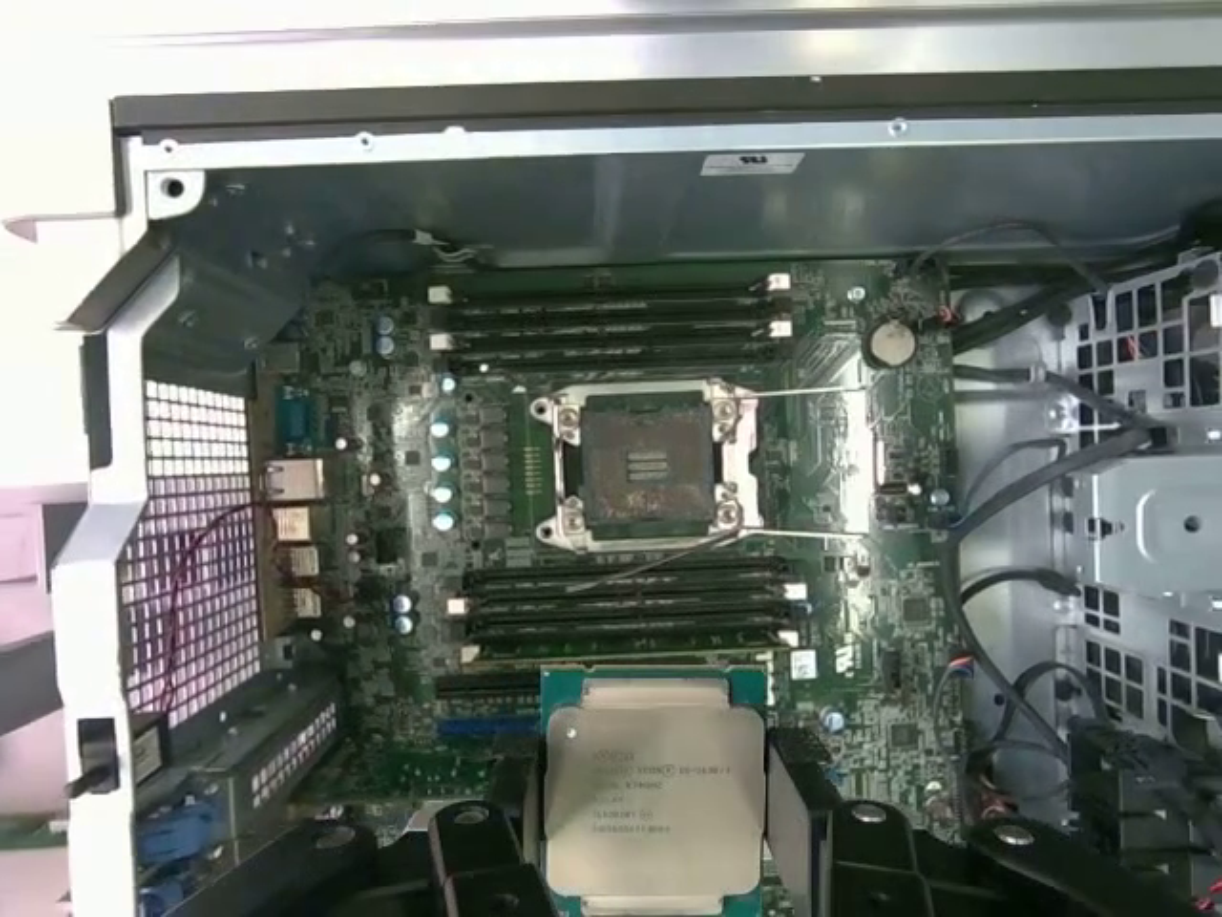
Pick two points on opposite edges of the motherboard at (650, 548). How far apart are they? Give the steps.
True size ≈ 29.5 cm
Edges: (279, 551), (931, 546)
Size in the image = √((931 - 279)² + (551 - 546)²) = 652 px
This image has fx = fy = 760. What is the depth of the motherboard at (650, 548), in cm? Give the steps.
Depth = focal length × true size / size in the image = 760 × 29.5 / 652 = 34.4 cm
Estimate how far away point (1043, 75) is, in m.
0.196
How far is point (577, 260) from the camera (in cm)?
34.3
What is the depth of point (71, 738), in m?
0.193
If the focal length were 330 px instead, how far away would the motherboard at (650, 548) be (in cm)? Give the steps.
Depth = focal length × true size / size in the image = 330 × 29.5 / 652 = 14.9 cm
